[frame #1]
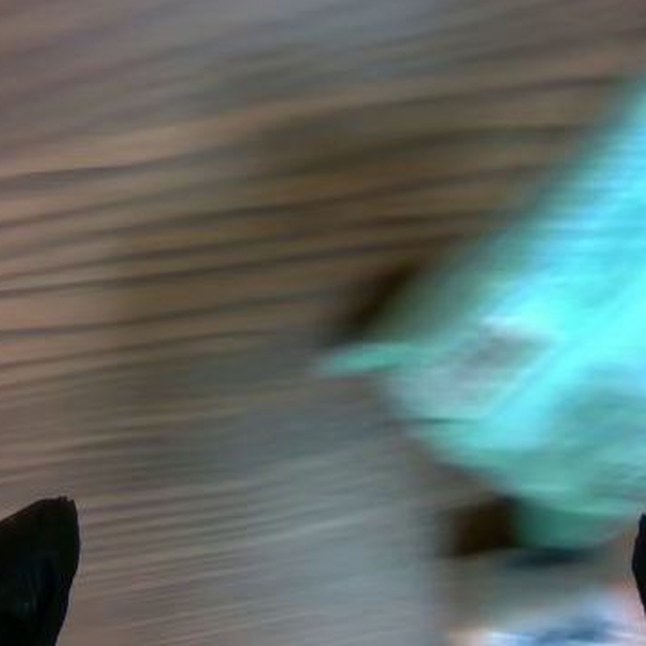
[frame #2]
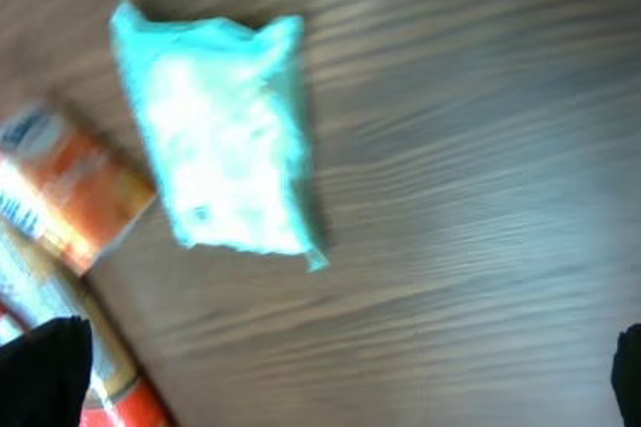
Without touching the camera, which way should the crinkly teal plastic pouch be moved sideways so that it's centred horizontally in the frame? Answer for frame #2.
right
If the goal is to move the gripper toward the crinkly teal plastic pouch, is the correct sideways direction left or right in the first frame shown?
right
